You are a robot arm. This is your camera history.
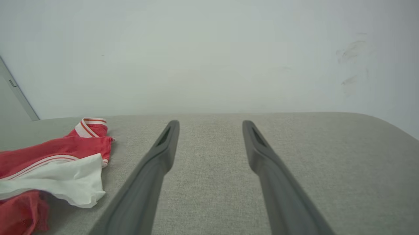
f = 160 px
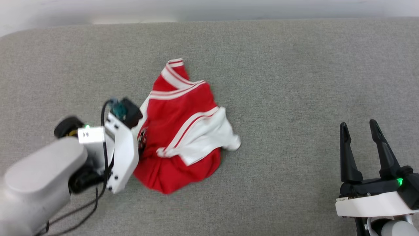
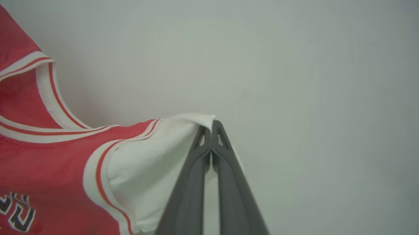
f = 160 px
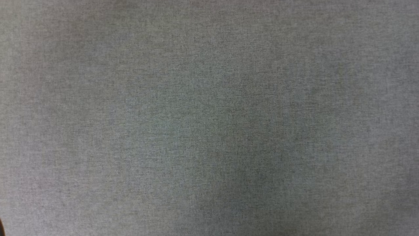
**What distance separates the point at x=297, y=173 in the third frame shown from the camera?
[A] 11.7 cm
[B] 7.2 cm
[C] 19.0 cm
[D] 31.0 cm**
D

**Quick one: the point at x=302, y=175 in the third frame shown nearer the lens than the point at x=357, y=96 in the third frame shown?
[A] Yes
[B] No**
B

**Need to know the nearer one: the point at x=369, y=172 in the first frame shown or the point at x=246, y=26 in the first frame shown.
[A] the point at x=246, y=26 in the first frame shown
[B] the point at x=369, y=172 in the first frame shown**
B

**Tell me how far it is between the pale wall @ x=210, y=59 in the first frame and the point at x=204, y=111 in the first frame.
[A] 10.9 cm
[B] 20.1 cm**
B

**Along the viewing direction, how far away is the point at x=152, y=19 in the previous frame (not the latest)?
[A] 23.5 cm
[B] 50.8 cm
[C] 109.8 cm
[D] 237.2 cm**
A

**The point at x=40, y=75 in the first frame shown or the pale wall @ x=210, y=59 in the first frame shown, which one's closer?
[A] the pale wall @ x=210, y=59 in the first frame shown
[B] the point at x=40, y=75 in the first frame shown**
A

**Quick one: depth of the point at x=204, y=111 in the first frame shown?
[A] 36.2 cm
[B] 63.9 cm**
B

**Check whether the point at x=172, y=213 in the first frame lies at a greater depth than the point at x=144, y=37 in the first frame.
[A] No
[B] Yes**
A

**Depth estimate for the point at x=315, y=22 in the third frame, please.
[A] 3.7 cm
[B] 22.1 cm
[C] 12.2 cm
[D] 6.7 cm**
B

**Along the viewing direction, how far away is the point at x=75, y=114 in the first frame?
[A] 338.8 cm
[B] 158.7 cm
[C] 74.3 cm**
C

